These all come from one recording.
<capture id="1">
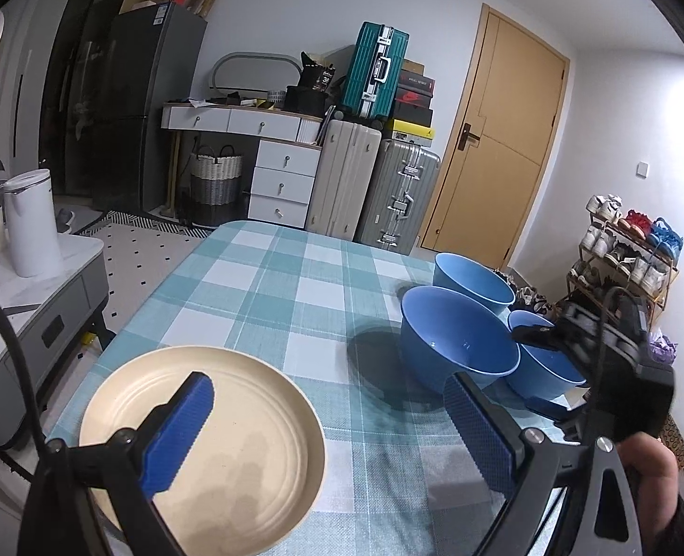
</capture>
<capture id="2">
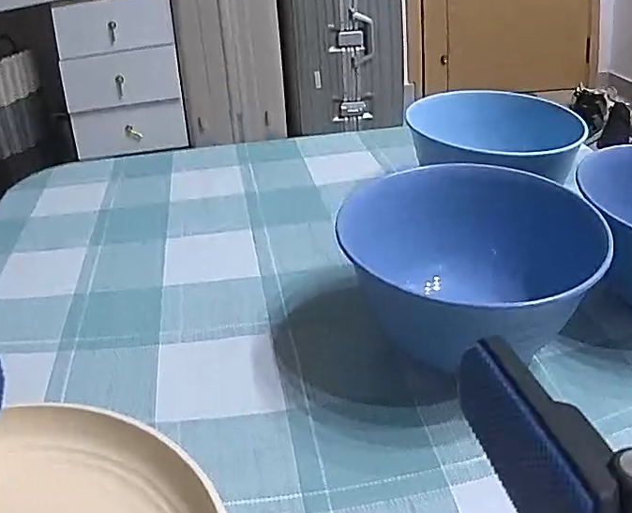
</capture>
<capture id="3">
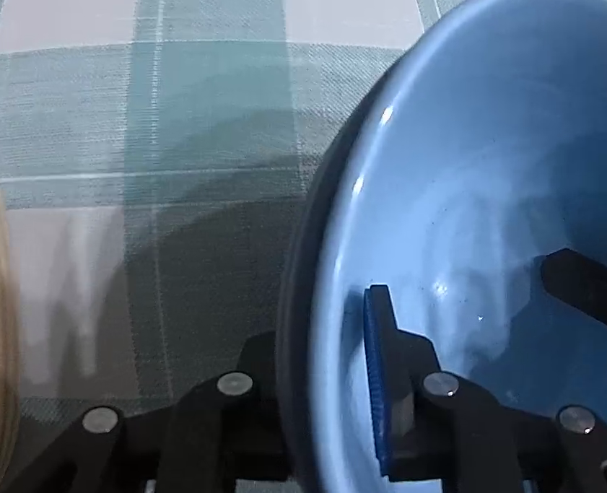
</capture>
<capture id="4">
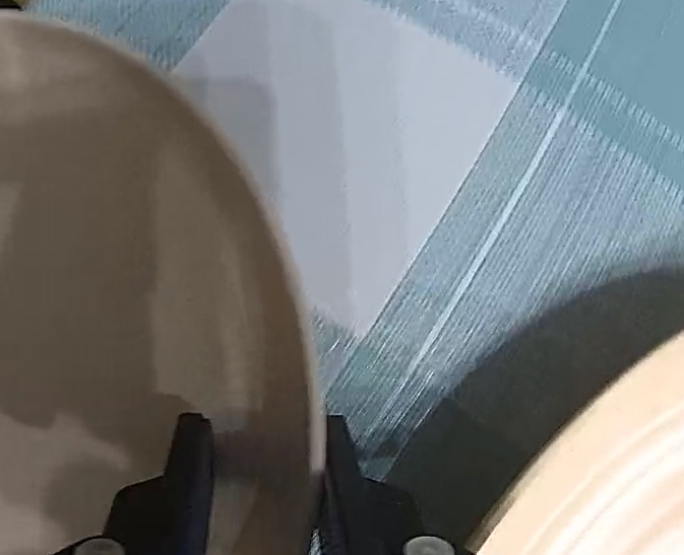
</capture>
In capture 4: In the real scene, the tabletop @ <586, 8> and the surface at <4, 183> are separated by 15.9 centimetres, point to point.
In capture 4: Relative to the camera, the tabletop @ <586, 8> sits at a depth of 14.9 centimetres.
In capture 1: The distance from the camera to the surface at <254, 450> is 20.2 centimetres.
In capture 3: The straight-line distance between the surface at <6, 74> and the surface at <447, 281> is 20.9 centimetres.
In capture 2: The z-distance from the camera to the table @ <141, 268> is 45.6 centimetres.
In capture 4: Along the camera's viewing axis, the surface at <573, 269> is 13.5 centimetres out.
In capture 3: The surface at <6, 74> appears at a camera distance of 16.1 centimetres.
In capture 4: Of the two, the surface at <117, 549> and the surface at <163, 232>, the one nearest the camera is the surface at <117, 549>.
